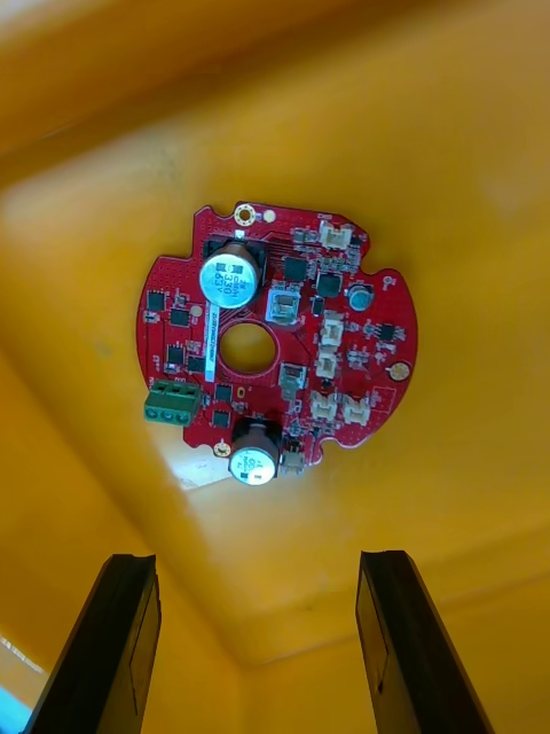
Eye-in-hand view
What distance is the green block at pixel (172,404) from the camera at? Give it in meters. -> 0.145
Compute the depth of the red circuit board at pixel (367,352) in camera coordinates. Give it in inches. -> 5.6
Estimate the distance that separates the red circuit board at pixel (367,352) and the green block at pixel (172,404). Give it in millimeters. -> 64
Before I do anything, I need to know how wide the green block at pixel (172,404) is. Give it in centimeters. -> 1.6
